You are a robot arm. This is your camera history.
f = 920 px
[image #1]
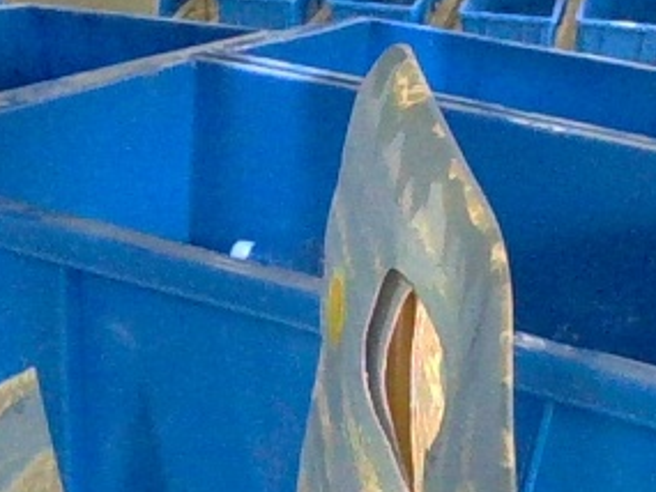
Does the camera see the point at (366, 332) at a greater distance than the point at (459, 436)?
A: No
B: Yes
B

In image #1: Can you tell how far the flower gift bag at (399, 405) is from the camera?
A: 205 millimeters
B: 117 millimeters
B

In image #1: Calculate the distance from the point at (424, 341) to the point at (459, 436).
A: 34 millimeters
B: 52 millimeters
A

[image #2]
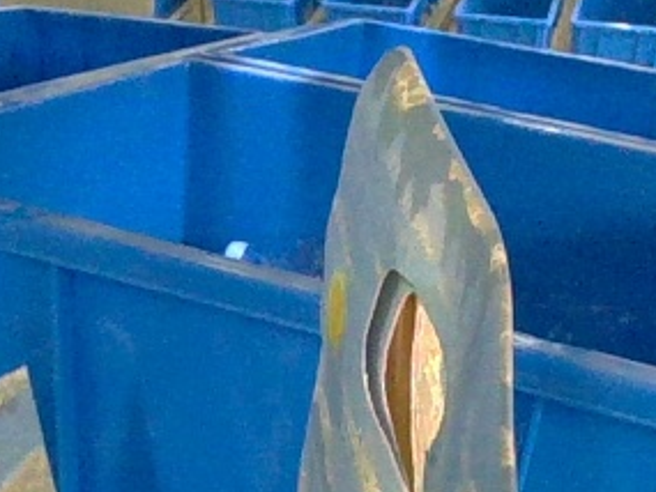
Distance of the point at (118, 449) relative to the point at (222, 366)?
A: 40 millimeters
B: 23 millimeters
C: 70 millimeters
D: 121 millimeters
C

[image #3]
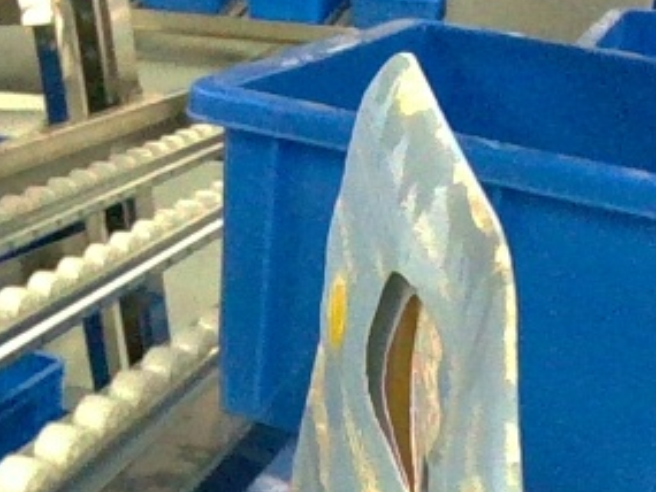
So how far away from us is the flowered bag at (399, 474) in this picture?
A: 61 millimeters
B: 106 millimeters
B

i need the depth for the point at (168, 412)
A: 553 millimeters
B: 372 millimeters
A

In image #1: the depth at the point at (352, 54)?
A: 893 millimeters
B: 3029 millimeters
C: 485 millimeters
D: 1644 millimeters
A

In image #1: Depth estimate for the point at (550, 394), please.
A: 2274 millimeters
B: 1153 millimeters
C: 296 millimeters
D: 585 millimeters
C

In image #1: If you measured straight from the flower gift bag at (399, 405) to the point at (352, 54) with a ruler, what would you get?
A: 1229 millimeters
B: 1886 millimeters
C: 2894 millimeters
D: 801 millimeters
D

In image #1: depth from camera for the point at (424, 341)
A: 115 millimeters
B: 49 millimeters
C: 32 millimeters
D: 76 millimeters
A

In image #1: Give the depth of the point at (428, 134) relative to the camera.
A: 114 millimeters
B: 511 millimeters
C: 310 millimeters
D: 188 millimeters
A

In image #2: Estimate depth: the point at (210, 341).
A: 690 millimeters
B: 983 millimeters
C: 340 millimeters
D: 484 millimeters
C

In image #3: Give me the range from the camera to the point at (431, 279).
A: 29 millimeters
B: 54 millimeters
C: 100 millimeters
C

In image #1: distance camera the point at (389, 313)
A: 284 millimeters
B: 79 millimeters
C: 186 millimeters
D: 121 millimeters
D

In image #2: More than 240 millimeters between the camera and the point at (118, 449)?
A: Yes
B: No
A

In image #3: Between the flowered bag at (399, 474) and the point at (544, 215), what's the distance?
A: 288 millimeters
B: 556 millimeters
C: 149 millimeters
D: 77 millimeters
A

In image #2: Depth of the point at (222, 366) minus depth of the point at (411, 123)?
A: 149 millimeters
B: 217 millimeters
B

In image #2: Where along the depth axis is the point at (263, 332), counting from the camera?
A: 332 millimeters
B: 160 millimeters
A

